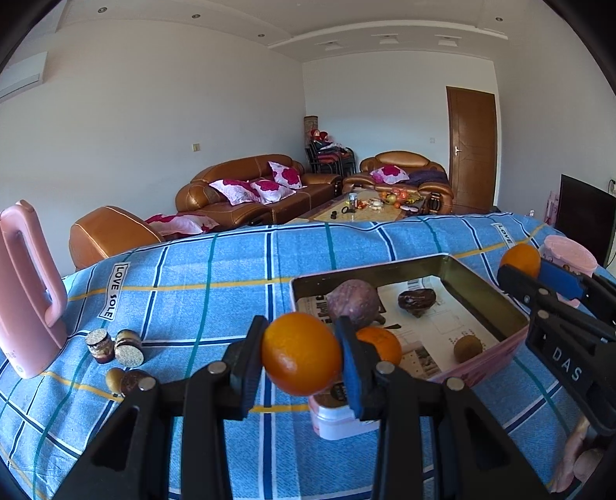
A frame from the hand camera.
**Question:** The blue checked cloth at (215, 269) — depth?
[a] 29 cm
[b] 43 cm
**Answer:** [a] 29 cm

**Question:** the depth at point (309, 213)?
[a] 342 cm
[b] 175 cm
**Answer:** [b] 175 cm

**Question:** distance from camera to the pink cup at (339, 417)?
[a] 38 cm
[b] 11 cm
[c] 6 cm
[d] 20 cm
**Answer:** [b] 11 cm

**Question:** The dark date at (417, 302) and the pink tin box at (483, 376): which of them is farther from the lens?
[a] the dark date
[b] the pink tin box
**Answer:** [a] the dark date

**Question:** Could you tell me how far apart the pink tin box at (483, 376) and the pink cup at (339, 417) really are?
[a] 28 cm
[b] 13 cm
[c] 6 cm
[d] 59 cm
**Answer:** [b] 13 cm

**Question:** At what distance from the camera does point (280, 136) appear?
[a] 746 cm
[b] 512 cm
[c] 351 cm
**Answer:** [c] 351 cm

